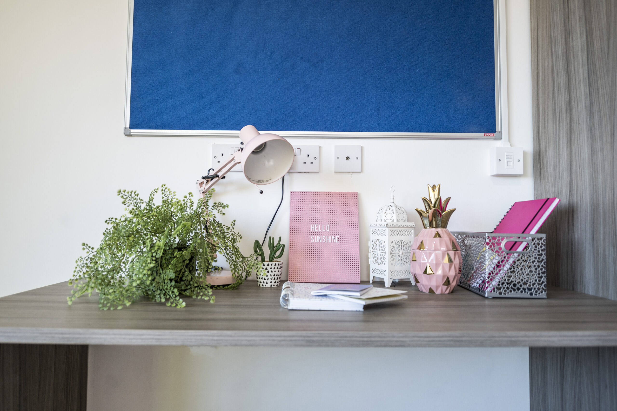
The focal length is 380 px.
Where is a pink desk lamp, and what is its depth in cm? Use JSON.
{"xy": [256, 170], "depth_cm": 108.6}
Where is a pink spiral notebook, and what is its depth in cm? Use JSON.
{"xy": [521, 225], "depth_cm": 107.1}
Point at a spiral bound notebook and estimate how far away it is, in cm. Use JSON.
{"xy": [332, 301], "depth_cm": 85.9}
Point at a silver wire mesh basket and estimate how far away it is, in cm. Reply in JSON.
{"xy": [503, 263], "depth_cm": 97.5}
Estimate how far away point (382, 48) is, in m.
1.270
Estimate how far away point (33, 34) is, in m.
1.266
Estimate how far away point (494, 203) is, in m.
1.267
